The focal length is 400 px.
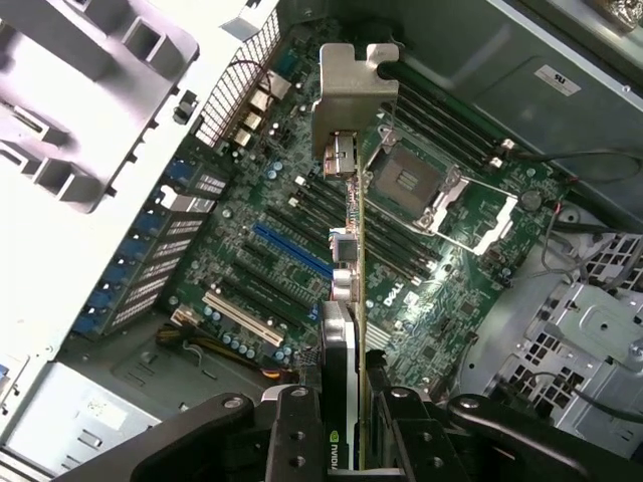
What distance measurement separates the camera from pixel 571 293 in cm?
32.1

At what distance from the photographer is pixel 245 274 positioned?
15.16 inches

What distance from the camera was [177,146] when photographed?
230mm

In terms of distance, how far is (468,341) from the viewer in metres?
0.40

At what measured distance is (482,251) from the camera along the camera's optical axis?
0.34 metres

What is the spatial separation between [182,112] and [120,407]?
18.4cm

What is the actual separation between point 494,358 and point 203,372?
0.29m

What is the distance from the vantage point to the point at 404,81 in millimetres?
375

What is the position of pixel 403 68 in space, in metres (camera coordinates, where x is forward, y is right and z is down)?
(0.375, 0.079, -0.169)

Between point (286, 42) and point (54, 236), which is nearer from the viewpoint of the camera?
point (286, 42)

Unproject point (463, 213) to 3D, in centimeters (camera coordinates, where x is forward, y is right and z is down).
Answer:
(38.8, 14.1, -3.2)

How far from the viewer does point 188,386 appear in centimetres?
30.0

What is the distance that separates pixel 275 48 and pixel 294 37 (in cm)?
2.7

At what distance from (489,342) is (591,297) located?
0.397ft

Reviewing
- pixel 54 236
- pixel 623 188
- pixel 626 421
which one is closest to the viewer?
pixel 626 421

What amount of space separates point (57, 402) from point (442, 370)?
328mm

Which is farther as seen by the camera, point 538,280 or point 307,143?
point 538,280

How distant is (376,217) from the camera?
0.38m

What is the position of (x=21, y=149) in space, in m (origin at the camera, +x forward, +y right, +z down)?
(0.378, -0.289, -0.094)

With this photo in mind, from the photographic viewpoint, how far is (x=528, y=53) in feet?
0.88

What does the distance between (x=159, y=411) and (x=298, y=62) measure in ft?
1.04

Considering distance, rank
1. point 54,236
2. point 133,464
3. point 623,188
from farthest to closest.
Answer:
1. point 54,236
2. point 623,188
3. point 133,464
